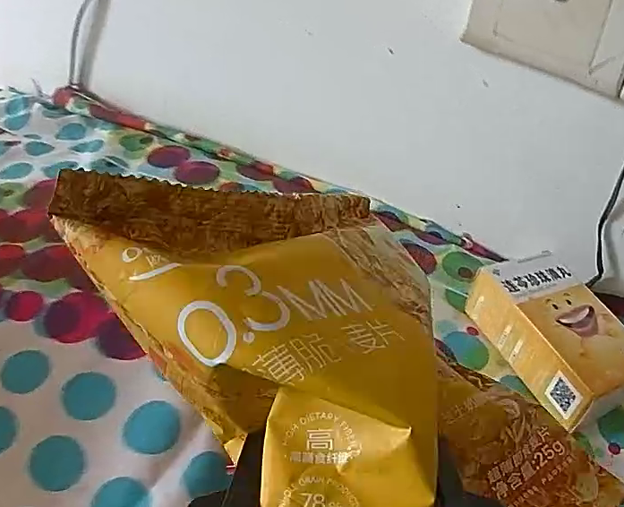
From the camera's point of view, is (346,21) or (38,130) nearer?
(346,21)

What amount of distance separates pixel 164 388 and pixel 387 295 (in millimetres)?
136

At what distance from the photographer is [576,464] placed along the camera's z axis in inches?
4.96

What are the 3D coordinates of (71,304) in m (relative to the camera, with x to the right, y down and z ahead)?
(-0.117, 0.022, 0.250)

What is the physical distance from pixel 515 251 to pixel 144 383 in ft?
0.722

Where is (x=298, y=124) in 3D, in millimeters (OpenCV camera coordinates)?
(-9, -81, 340)

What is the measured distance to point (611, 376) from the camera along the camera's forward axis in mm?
208

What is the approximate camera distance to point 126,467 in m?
0.187

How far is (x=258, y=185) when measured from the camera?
347 mm

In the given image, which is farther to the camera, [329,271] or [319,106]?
[319,106]

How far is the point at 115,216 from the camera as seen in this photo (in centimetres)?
11.5

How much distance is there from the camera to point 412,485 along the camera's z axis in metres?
0.084

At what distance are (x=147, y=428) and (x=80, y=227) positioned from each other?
11.9cm

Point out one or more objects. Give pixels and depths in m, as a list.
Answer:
- yellow box (554, 348): 0.218 m
- yellow snack bag (299, 348): 0.097 m

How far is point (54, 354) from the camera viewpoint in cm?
22.5

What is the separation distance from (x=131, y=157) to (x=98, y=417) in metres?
0.207

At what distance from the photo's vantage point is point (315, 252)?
11.9cm

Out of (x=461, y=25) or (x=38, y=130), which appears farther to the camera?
(x=38, y=130)
